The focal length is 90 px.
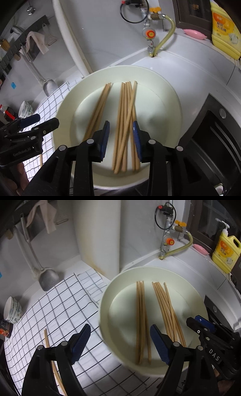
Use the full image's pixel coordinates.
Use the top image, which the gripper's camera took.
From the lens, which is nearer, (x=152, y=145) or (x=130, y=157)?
(x=152, y=145)

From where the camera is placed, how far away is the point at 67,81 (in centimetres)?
47.4

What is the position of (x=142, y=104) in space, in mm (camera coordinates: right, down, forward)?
(53, 6, 225)

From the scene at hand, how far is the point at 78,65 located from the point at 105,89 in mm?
199

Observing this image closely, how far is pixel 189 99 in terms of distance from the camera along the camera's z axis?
0.223 metres

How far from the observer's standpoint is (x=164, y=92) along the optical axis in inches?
7.65

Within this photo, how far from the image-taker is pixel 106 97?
0.266 metres

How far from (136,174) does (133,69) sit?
0.249 m

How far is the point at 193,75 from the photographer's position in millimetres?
270

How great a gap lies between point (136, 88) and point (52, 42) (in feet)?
1.542

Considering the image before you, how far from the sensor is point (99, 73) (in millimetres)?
270

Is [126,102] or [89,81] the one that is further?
[89,81]

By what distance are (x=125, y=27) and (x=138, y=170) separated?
438 millimetres

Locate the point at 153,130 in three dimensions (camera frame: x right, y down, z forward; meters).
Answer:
(0.069, 0.059, 0.181)

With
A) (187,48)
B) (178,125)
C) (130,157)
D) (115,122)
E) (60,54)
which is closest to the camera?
(178,125)

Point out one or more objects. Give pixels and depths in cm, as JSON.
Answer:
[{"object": "cream plate", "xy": [168, 105], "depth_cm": 18.5}]

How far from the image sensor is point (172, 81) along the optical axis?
28.0cm

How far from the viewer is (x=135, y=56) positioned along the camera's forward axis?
37.3cm
